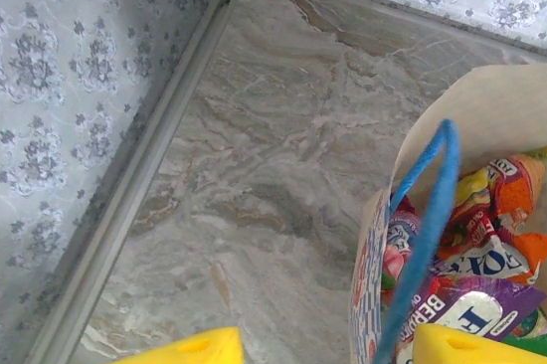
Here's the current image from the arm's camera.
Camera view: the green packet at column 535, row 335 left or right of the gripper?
right

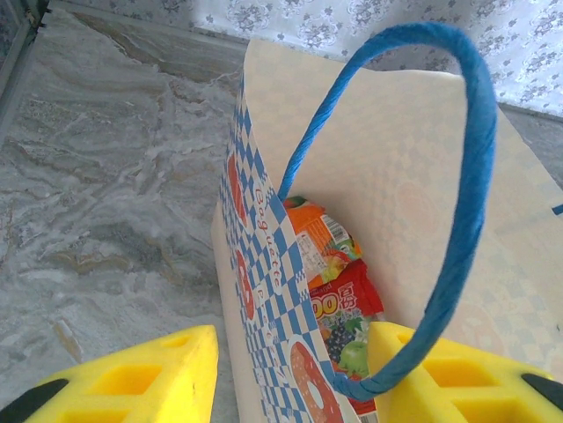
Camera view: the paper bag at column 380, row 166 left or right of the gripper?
right

